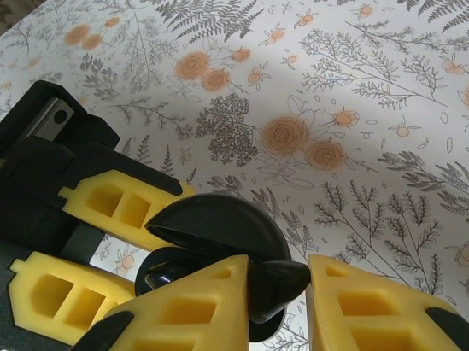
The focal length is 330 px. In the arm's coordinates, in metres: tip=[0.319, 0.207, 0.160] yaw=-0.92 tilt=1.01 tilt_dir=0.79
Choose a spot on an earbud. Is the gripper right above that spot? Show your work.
Earbud: at (272, 288)
Where the gripper would land: (278, 272)
Error right in the picture ≈ 0.000 m
Error up in the picture ≈ -0.005 m
Picture right, in the arm's axes = (cos(yaw), sin(yaw)) = (cos(-0.92), sin(-0.92)) = (0.606, -0.796)
Picture up, in the arm's axes = (-sin(yaw), cos(yaw)) = (0.796, 0.606)
Move = error right × picture right + error up × picture up = 0.000 × (0.606, -0.796) + (-0.005) × (0.796, 0.606) = (-0.004, -0.003) m
New position = tip + move = (0.319, 0.207) + (-0.004, -0.003) = (0.315, 0.204) m
Length of the move = √((-0.004)² + (-0.003)²) = 0.005 m
Lined up (within 0.02 m)? 0.005 < 0.02, so yes
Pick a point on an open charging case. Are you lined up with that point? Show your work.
Open charging case: at (212, 230)
Where the gripper would land: (278, 272)
Error right in the picture ≈ -0.018 m
Error up in the picture ≈ 0.013 m
Picture right, in the arm's axes = (cos(yaw), sin(yaw)) = (cos(-0.92), sin(-0.92)) = (0.606, -0.796)
Picture up, in the arm's axes = (-sin(yaw), cos(yaw)) = (0.796, 0.606)
Move = error right × picture right + error up × picture up = -0.018 × (0.606, -0.796) + 0.013 × (0.796, 0.606) = (-0.001, 0.022) m
New position = tip + move = (0.319, 0.207) + (-0.001, 0.022) = (0.318, 0.229) m
Length of the move = √((-0.001)² + 0.022²) = 0.022 m
Lined up (within 0.02 m)? 0.022 ≥ 0.02, so no
